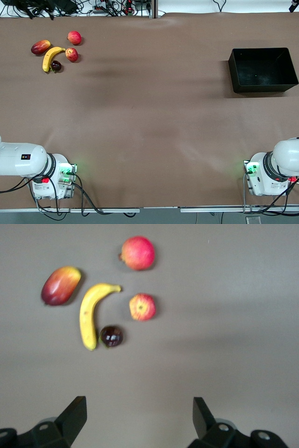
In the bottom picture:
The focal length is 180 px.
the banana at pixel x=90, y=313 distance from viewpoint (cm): 47.4
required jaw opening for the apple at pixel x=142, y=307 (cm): 6.3
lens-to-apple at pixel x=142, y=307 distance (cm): 43.8
